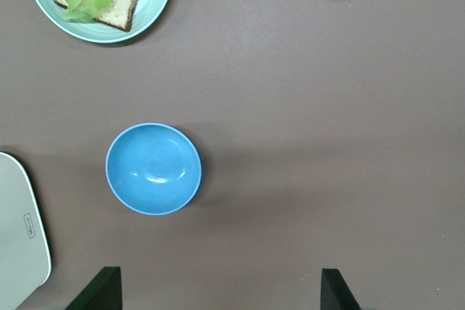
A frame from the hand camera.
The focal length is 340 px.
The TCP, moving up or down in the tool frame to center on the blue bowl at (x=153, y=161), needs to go 0.011 m up.
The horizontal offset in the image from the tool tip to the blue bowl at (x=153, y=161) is 0.127 m to the left.
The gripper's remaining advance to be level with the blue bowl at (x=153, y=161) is 0.345 m.
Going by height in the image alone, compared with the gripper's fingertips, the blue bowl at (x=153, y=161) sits higher.
